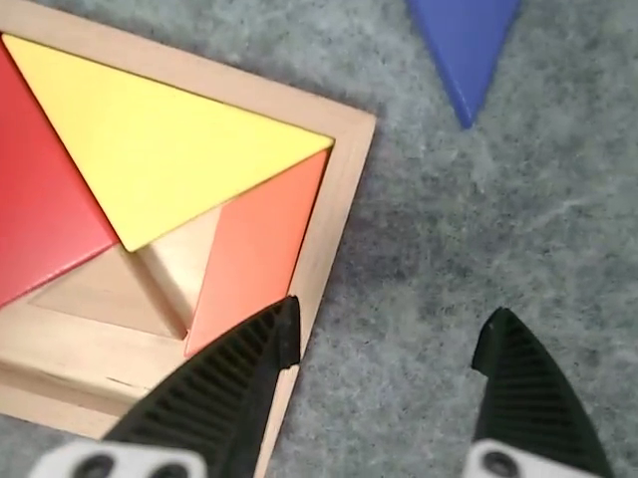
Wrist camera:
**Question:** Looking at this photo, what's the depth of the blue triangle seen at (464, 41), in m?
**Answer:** 0.130 m.

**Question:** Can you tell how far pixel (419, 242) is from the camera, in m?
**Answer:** 0.146 m.

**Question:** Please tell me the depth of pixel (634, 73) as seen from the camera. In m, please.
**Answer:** 0.140 m.

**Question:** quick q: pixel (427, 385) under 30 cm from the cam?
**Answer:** Yes.

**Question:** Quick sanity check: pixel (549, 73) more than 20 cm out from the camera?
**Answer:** No.

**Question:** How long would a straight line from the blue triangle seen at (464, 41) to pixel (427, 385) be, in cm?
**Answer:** 10.8 cm.

